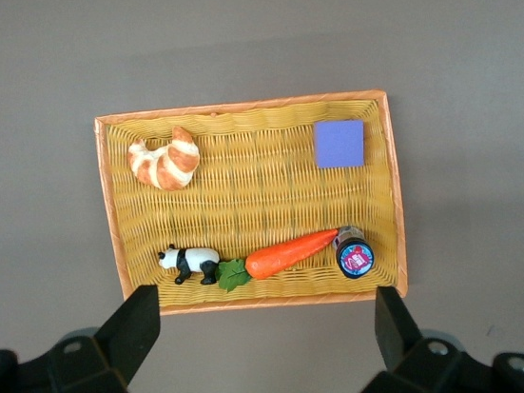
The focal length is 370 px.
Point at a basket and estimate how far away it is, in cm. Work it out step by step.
Pixel: (259, 192)
Opposite edges: (108, 219), (400, 191)
Apparent span = √((400 − 108)² + (219 − 191)²) = 293 px
Actual span ≈ 39.8 cm
Depth = focal length × actual span / apparent span = 370 × 39.8 / 293 = 50.3 cm
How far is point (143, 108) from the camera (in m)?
0.55
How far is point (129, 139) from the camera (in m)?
0.53
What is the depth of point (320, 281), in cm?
53.9
